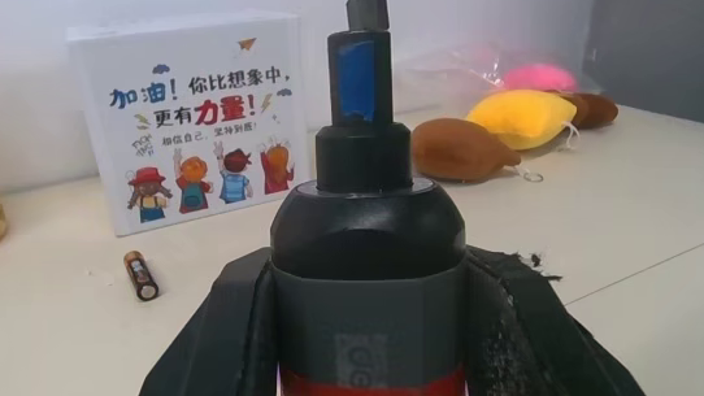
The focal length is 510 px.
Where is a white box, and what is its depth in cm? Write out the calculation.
Location: (182, 90)
Edges: (90, 132), (302, 110)
Size in pixels = √((302 - 90)² + (132 - 110)²) = 213 px
Actual size ≈ 16.3 cm
Depth = focal length × actual size / size in pixels = 510 × 16.3 / 213 = 39.0 cm
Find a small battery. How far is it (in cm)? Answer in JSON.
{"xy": [147, 291], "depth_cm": 32.0}
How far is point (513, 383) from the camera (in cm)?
7.0
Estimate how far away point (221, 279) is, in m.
0.08
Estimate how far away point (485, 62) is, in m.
0.60
